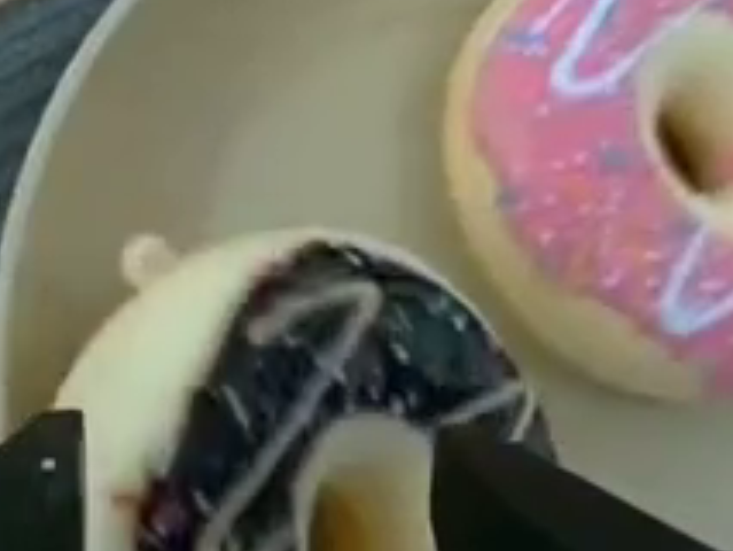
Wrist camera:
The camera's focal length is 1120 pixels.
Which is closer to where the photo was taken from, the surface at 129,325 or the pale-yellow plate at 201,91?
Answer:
The surface at 129,325
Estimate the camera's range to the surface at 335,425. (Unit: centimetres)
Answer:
Roughly 13 centimetres
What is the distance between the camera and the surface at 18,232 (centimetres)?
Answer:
Roughly 14 centimetres
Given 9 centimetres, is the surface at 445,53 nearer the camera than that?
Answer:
No
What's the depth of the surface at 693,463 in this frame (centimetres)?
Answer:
Roughly 21 centimetres
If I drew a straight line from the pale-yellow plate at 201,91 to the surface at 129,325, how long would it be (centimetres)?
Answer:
Roughly 5 centimetres
